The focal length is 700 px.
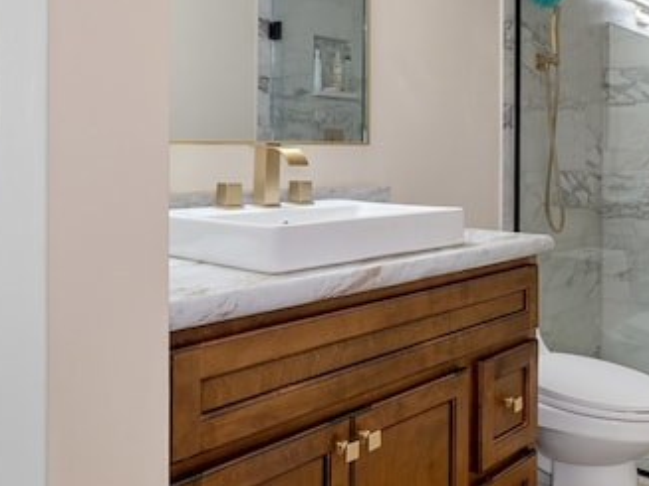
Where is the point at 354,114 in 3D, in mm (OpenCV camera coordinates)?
(93, -396, 2128)

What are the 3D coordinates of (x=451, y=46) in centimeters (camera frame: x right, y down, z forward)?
(45, -70, 241)

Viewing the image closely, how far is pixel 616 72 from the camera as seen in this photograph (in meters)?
2.77

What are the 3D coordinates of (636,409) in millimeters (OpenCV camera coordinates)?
(881, 473, 1937)

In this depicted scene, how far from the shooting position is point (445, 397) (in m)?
1.56

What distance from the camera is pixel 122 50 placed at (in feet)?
2.66

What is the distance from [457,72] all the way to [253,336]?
1.60 meters

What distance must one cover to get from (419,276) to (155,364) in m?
0.67

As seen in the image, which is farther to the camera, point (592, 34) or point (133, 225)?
point (592, 34)

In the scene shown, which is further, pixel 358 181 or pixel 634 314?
pixel 634 314

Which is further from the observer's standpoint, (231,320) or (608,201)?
(608,201)

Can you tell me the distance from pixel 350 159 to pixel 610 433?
43.1 inches

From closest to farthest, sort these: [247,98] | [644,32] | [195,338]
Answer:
[195,338], [247,98], [644,32]

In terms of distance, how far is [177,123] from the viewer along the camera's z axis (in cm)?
176

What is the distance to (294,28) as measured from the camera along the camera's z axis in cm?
196

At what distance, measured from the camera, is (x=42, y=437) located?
798 millimetres

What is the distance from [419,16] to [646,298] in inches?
59.7

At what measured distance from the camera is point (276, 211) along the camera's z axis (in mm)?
1780

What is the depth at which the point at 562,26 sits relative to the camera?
273cm

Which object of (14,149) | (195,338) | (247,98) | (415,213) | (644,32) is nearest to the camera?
(14,149)

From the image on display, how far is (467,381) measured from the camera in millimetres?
1621

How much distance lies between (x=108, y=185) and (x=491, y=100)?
2033 mm

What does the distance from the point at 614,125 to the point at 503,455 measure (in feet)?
5.43
